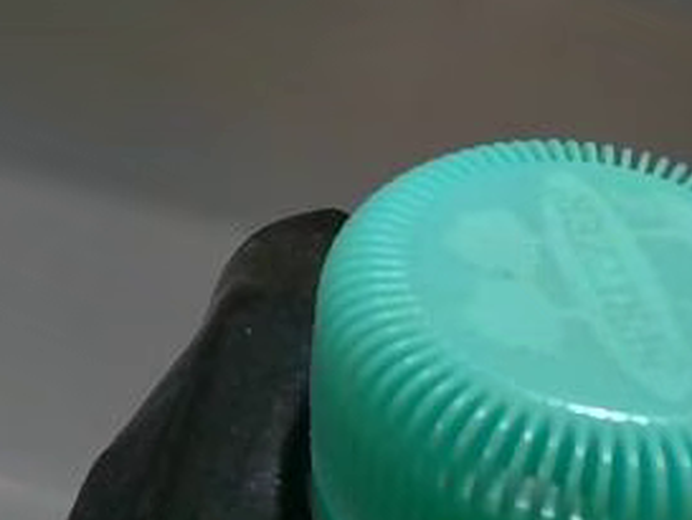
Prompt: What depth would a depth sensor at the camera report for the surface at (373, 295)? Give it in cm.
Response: 6.1

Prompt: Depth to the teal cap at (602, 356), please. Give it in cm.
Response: 5.8

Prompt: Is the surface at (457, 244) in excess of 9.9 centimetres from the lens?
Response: no

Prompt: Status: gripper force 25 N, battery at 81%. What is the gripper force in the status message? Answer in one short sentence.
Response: The gripper force is 25 N.

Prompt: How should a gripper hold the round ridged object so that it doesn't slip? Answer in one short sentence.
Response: Grip it firmly but gently by its ridged sides.

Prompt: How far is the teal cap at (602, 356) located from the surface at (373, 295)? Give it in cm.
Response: 1.4

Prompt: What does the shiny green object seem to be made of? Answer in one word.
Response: Plastic

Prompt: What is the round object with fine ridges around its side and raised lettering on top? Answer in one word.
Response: Cap

